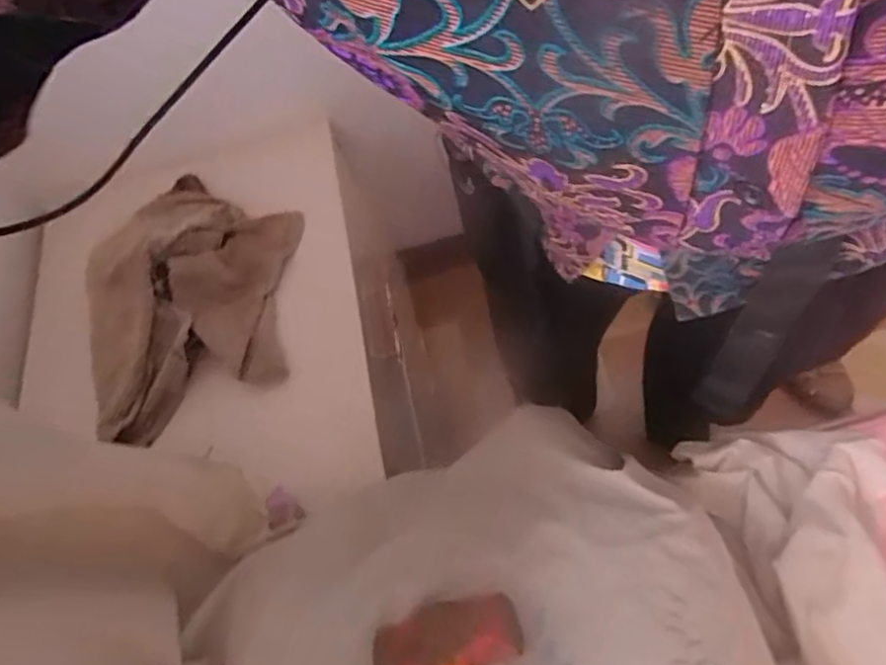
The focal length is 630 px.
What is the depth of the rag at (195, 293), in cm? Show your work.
Edges: (158, 194), (158, 438)
True size ≈ 26.6 cm
Size in the image = 438 - 194 = 244 px
Depth = focal length · true size / size in the image = 630 · 26.6 / 244 = 68.7 cm
